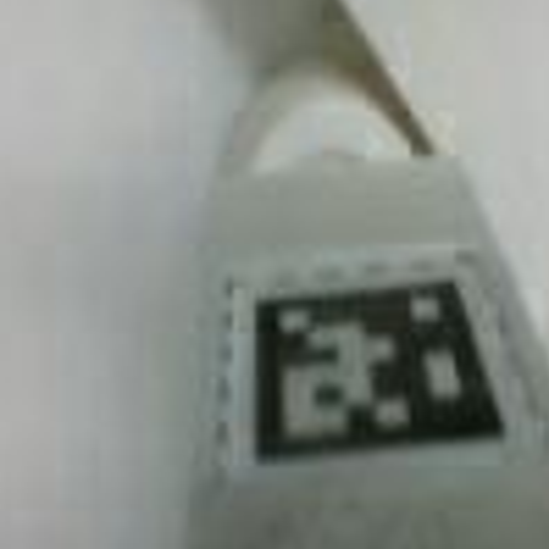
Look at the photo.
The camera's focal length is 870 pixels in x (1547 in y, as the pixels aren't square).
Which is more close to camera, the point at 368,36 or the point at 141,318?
point at 368,36
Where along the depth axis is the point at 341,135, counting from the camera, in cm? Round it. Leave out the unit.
12
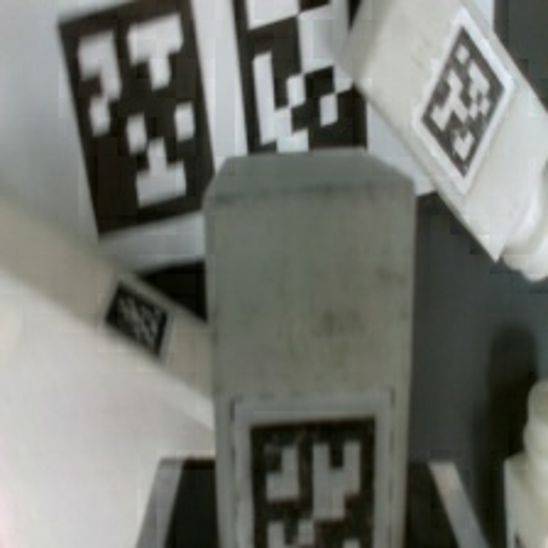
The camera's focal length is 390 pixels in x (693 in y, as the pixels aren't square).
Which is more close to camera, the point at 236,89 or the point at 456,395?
point at 236,89
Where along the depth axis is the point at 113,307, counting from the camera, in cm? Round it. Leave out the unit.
14
